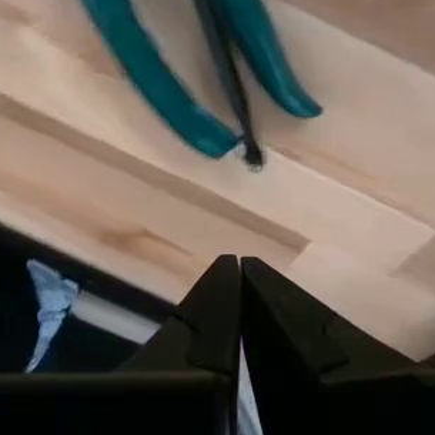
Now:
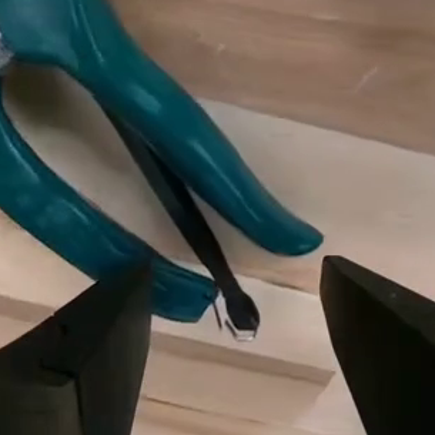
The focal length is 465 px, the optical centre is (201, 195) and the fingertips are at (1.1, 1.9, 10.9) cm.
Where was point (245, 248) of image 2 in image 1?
[266, 111]
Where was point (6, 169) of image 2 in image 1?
[113, 1]
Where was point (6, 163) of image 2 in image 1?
out of view
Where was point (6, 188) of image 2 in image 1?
[109, 16]
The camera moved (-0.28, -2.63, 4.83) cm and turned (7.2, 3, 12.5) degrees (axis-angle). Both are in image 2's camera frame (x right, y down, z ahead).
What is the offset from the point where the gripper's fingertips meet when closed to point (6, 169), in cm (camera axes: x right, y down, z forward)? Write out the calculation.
In image 1: (113, 1)
Lens distortion: small
Corrected for the turn = (113, 1) rotated by (-7.2, -3, -12.5) degrees = (59, 89)
Disparity in y = 89 - 169 = -80 px
Pixels from centre = 89 - 195 = -106 px
Depth = (focal length * move down - pixels from centre * move ahead) / disparity = (465 * (-2.63) - (-106) * 4.83) / (-80) = (-1222.95 - (-511.98)) / (-80) = -710.97 / (-80) = 8.9 cm
Right of the camera = (x - centre x) * depth / focal length = (6 - 201) * 8.9 / 465 = -3.7 cm
Down from the camera = (y - centre y) * depth / focal length = (169 - 195) * 8.9 / 465 = -0.5 cm
Offset = (right, down, depth) - fingertips = (-3.7, -0.5, 8.9) - (1.1, 1.9, 10.9) = (-4.8, -2.4, -2.0) cm
Between the fingers? no
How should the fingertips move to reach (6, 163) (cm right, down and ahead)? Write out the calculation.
In image 1: out of view, so can't triangulate
Depth by eye ~ 9.8 cm
Right of the camera = (x - centre x) * depth / focal length = (6 - 201) * 9.8 / 465 = -4.1 cm
Down from the camera = (y - centre y) * depth / focal length = (163 - 195) * 9.8 / 465 = -0.7 cm
Offset = (right, down, depth) - fingertips = (-4.1, -0.7, 9.8) - (1.1, 1.9, 10.9) = (-5.2, -2.6, -1.1) cm
Between the fingers? no
